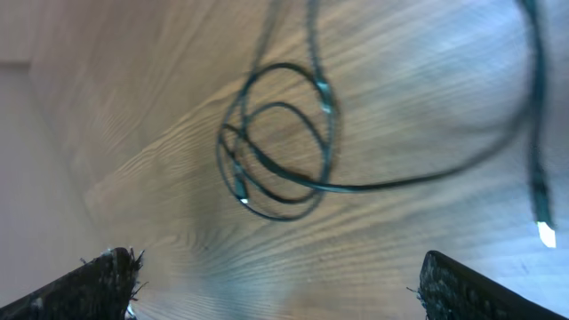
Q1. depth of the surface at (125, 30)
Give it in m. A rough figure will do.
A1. Relative to the camera, the surface at (125, 30) sits at a depth of 0.43 metres.

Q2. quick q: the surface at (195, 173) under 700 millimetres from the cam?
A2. yes

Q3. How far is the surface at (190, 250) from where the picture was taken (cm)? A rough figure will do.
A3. In this image, the depth of the surface at (190, 250) is roughly 50 centimetres.

